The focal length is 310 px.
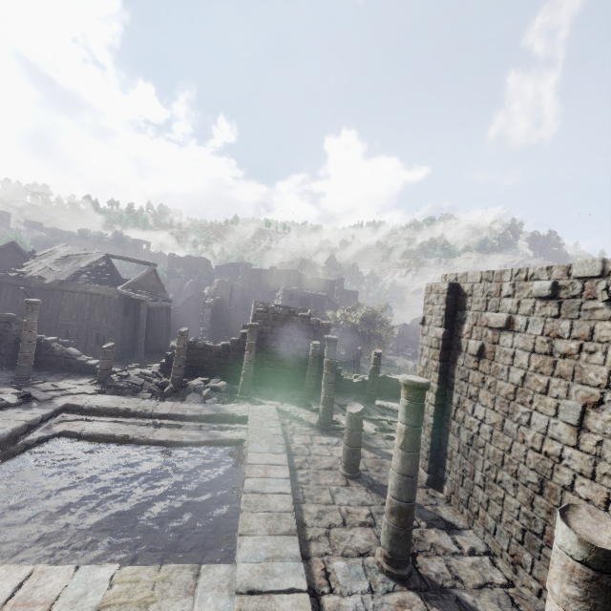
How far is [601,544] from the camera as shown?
2889 millimetres

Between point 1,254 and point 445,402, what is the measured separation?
3889 cm

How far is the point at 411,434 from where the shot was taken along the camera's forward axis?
20.5ft

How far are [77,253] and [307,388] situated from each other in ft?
83.7

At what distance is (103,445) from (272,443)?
568 centimetres

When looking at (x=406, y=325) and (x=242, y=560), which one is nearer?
(x=242, y=560)

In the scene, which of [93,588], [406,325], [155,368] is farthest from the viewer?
[406,325]

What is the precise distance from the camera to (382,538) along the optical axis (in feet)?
21.1

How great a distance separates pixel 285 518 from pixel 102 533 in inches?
156

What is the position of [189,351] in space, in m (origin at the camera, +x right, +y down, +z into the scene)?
(-6.82, 2.72, 17.95)

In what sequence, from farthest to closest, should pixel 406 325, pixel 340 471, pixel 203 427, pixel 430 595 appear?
1. pixel 406 325
2. pixel 203 427
3. pixel 340 471
4. pixel 430 595

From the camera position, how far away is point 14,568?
16.1 ft

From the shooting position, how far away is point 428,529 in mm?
7770

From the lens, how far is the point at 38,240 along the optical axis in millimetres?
68500

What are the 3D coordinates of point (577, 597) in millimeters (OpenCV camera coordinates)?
(2591, 2782, 2914)

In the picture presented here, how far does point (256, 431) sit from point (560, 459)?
8774 mm

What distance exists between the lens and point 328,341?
13133mm

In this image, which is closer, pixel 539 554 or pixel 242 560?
pixel 242 560

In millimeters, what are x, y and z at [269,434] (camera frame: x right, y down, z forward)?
(-1295, 4681, 11055)

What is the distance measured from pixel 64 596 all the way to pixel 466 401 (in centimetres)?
938

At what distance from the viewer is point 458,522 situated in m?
8.19

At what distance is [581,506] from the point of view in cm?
329

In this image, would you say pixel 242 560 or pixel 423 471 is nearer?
pixel 242 560
